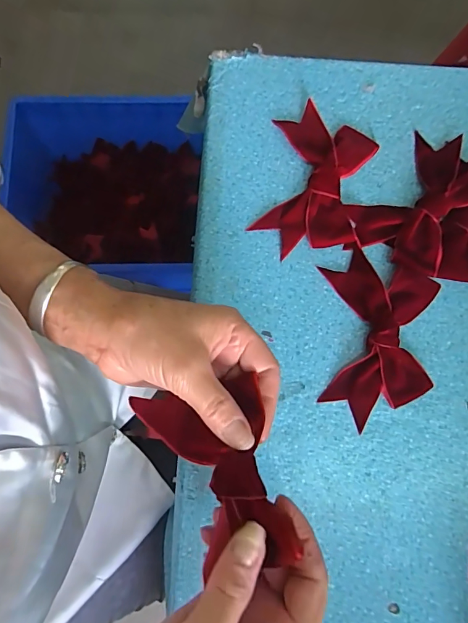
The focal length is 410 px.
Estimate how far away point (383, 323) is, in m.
0.332
